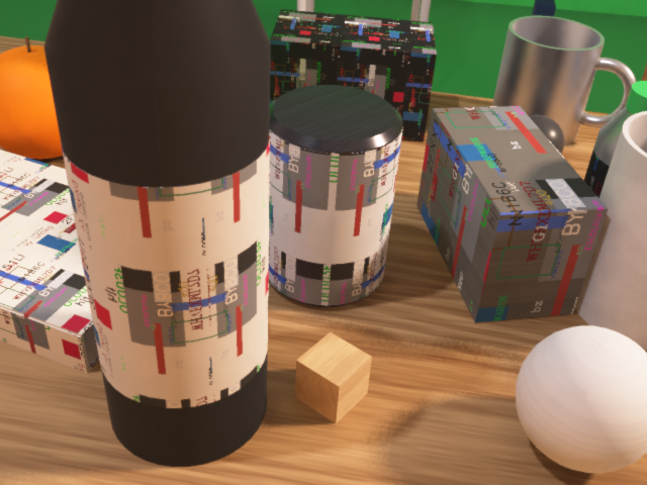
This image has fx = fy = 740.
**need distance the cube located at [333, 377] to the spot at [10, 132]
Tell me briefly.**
Around 29.9 cm.

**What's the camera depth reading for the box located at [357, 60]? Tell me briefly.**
56.4 cm.

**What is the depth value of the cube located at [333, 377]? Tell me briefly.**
About 35.1 cm.

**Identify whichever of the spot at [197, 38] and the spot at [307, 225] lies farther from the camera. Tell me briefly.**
The spot at [307, 225], I'd say.

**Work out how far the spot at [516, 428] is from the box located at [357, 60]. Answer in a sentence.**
They're about 31.5 cm apart.

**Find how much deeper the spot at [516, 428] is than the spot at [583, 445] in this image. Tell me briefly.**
Around 5.4 cm, I think.

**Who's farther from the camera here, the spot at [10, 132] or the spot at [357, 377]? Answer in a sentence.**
The spot at [10, 132] is more distant.

